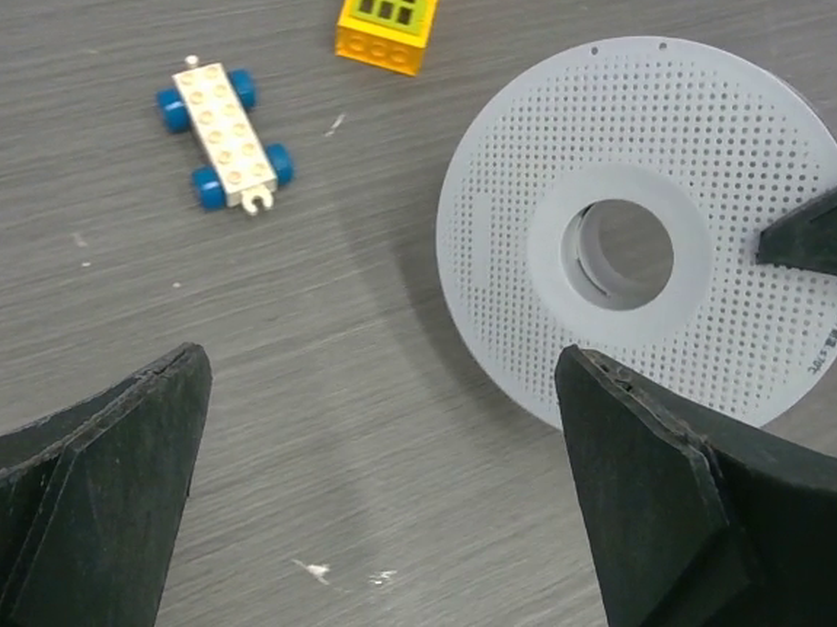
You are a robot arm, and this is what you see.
(1) Is there more horizontal room between the white spool and the right edge of the photo than between it and the left edge?
A. no
B. yes
Solution: A
(2) If the toy car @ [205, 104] were moved to exactly where the white spool is, would it look bigger in the photo?
A. no
B. yes
Solution: B
(3) If a robot correctly reported which side of the toy car the white spool is on, what did it report, right or left?
A. right
B. left
Solution: A
(4) To slide the toy car toward the centre of the photo, which side of it should you push on, left or right?
A. right
B. left
Solution: B
(5) Rejecting the object shown higher in the frame, which of the yellow block @ [385, 22] or the white spool would be chosen?
A. the yellow block
B. the white spool
Solution: B
